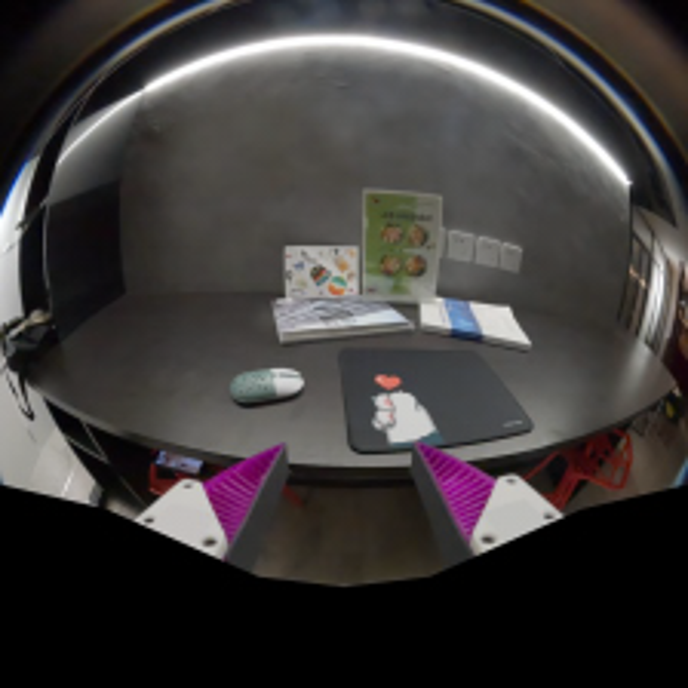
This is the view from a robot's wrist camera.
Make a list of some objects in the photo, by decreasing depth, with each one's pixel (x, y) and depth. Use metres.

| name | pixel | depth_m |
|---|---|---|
| white wall socket | [486, 250] | 0.739 |
| white wall socket | [511, 253] | 0.738 |
| white wall socket | [462, 244] | 0.734 |
| white illustrated card | [311, 271] | 0.730 |
| green menu sign | [400, 228] | 0.653 |
| white book with blue band | [492, 324] | 0.631 |
| gray book | [296, 317] | 0.603 |
| black mouse pad | [394, 400] | 0.382 |
| green and white computer mouse | [259, 385] | 0.357 |

